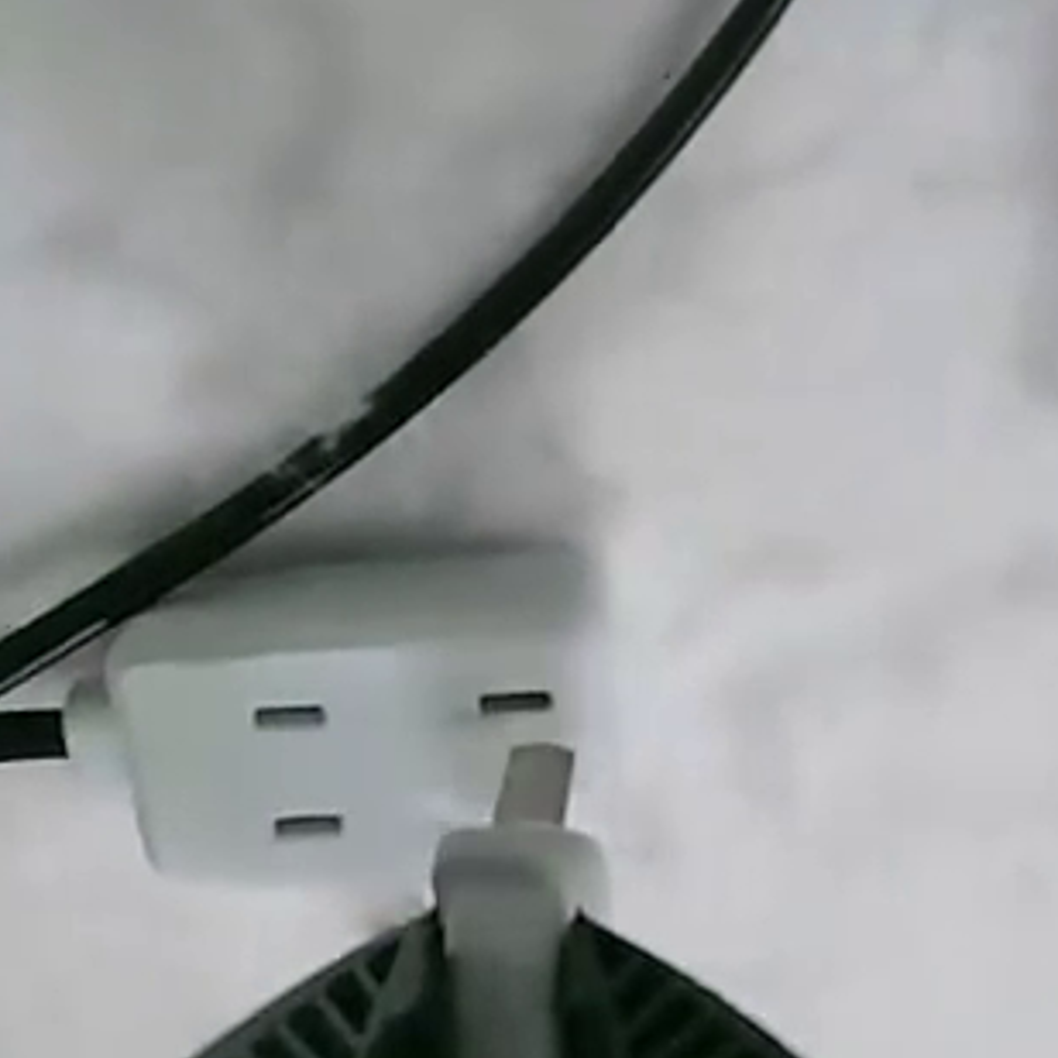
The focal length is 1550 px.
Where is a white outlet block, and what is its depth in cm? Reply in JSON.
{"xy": [304, 726], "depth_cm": 16.9}
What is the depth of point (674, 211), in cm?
15.5
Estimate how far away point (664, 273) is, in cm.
15.8
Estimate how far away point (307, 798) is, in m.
0.173
